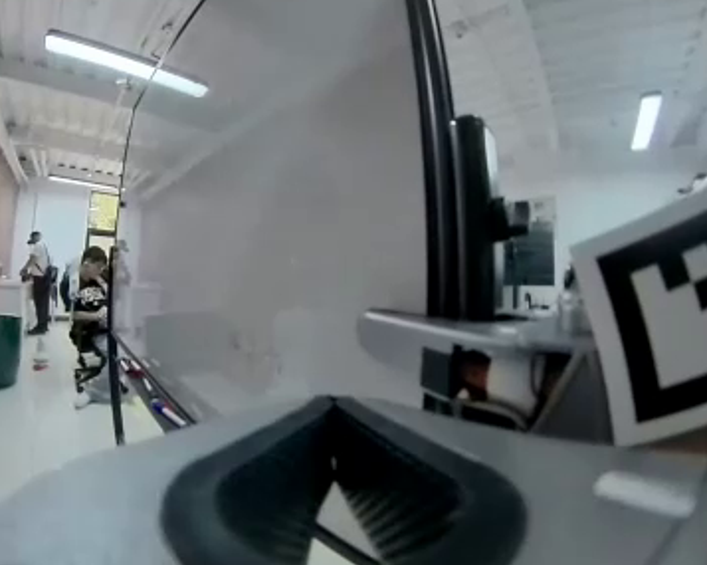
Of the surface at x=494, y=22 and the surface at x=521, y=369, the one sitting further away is the surface at x=494, y=22.
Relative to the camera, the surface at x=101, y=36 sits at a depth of 1.2 m.
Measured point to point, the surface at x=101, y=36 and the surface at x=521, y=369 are 2.7 m apart.
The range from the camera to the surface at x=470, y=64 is 1.9 m.
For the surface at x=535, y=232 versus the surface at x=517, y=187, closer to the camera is the surface at x=535, y=232.
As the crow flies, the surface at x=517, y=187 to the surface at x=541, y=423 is 4.1 m.
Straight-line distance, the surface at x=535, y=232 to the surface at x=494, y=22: 1.8 m.
